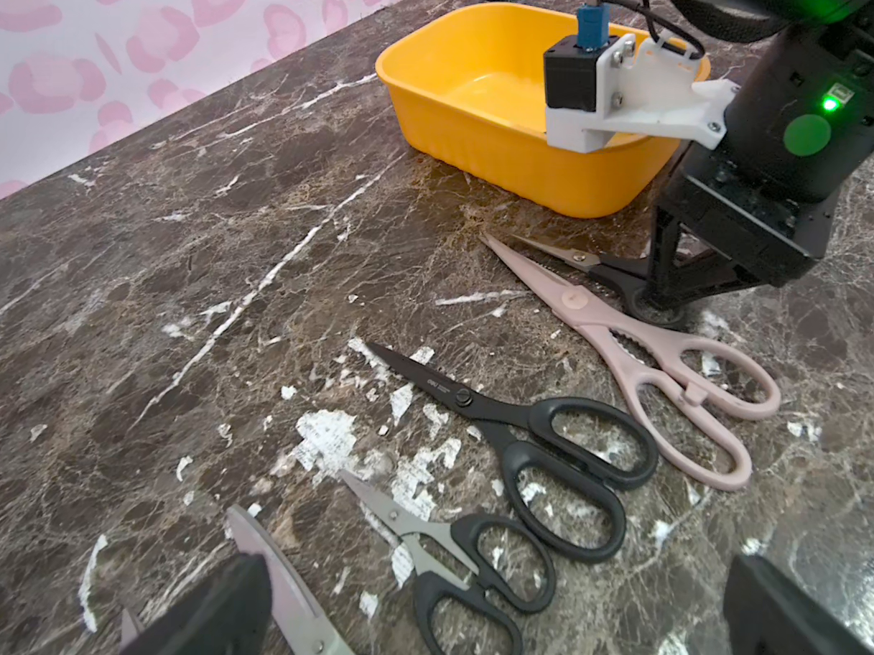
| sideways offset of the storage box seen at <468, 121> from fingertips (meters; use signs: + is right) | -0.018 |
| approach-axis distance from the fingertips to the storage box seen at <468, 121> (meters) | 0.296 |
